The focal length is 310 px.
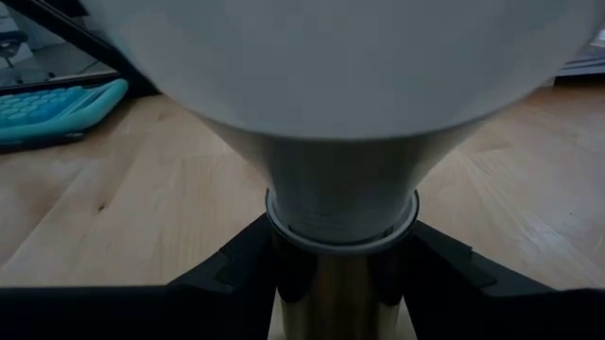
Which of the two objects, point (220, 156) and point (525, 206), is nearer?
point (525, 206)

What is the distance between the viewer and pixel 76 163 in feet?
0.884

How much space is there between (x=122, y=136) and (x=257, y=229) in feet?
0.923

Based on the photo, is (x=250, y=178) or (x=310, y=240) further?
(x=250, y=178)

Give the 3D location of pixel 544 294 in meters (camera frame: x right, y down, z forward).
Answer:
(0.036, 0.018, 0.045)

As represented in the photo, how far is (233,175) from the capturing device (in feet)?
0.766

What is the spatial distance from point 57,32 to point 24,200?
237 mm

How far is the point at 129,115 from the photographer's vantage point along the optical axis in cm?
35.5

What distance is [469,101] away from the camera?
0.131ft

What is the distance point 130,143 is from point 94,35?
17.9cm

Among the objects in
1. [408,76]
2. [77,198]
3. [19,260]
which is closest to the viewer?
[408,76]

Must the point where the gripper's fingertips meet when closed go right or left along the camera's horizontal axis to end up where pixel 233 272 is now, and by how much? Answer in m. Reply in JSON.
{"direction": "left", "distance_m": 0.025}

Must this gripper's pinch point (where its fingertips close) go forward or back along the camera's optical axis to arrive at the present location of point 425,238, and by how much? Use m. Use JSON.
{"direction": "back", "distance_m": 0.026}

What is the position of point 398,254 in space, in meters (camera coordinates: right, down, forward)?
(0.025, 0.021, 0.079)

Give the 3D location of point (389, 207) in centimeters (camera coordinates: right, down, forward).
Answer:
(1.8, 0.7, 6.3)

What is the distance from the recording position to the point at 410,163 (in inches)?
1.91

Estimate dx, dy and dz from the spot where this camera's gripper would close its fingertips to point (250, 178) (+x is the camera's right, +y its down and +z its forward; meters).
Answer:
(-0.049, -0.013, 0.118)

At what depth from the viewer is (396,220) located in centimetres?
7.4

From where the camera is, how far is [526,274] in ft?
0.466

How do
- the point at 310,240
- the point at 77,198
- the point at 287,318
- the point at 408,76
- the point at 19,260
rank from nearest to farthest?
1. the point at 408,76
2. the point at 310,240
3. the point at 287,318
4. the point at 19,260
5. the point at 77,198

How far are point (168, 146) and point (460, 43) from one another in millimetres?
282

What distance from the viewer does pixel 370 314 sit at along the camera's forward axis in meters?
0.085

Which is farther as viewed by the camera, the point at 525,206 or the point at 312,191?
the point at 525,206

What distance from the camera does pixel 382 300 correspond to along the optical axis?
85 mm

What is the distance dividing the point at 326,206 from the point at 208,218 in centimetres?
15.0

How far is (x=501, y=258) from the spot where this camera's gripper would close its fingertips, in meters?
0.100

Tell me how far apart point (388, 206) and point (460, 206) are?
145mm
